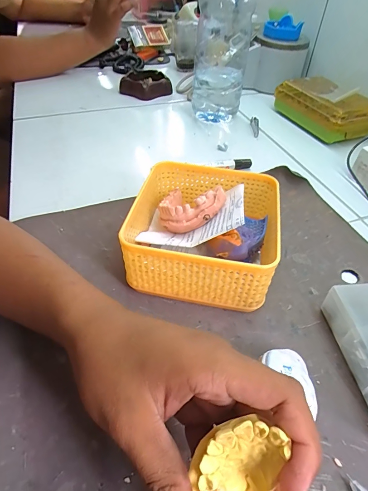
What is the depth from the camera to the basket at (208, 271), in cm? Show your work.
Edge pixels: (118, 236), (281, 236)
Physical size parallel to the image plane ≈ 15.7 cm
Size in the image = 281 − 118 = 163 px
Focal length ≈ 310 px
Distance = focal length × physical size ÷ size in the image = 310 × 15.7 ÷ 163 = 29.9 cm
